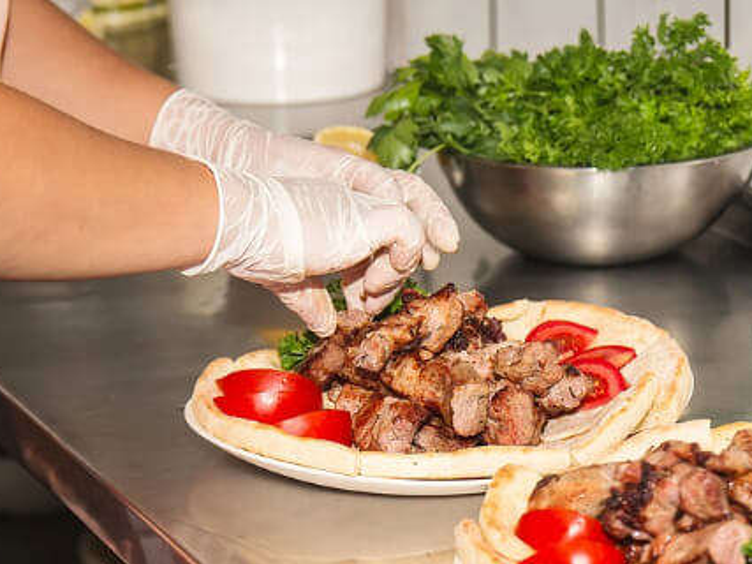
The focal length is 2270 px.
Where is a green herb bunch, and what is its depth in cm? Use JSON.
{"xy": [578, 101], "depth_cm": 183.3}
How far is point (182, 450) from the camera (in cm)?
156.6
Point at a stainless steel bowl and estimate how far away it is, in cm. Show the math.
Pixel: (601, 203)
Endpoints: (467, 207), (738, 192)
Size in the image = sqrt((738 - 467)^2 + (207 - 192)^2) = 271 px
Physical size: about 22.0 cm
Depth = focal length * physical size / size in the image = 2270 * 22.0 / 271 = 184.3 cm
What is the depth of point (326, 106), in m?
2.517
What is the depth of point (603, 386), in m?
1.544
